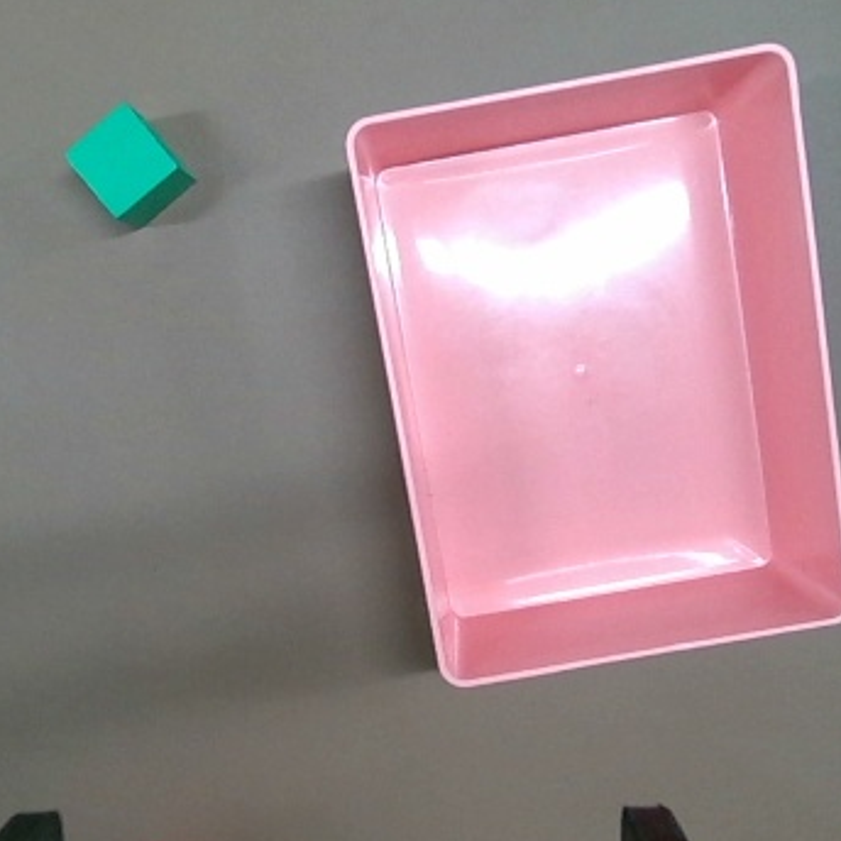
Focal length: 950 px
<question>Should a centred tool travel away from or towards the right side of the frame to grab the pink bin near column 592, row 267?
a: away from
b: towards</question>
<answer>b</answer>
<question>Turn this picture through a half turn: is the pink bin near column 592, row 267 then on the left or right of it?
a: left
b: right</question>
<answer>a</answer>
